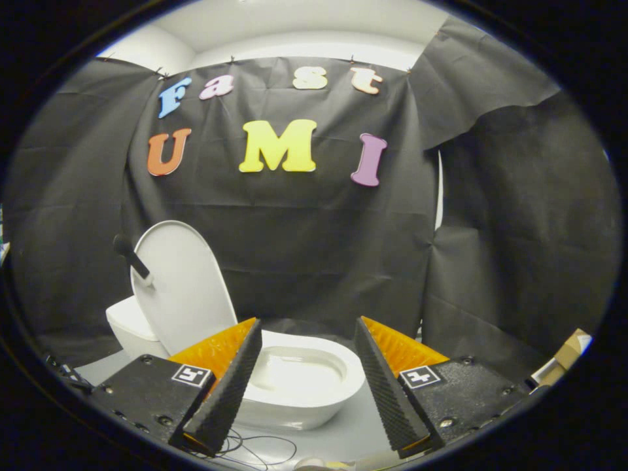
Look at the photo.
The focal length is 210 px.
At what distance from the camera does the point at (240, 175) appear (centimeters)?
103.5 centimeters.

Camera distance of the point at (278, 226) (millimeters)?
Maybe 1077 millimeters.

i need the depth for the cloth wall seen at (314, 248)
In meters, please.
I'd estimate 1.095 meters.

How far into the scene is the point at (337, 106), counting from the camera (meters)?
About 0.922 meters from the camera.

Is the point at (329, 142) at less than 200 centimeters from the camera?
yep

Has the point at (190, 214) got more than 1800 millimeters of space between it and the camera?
nope

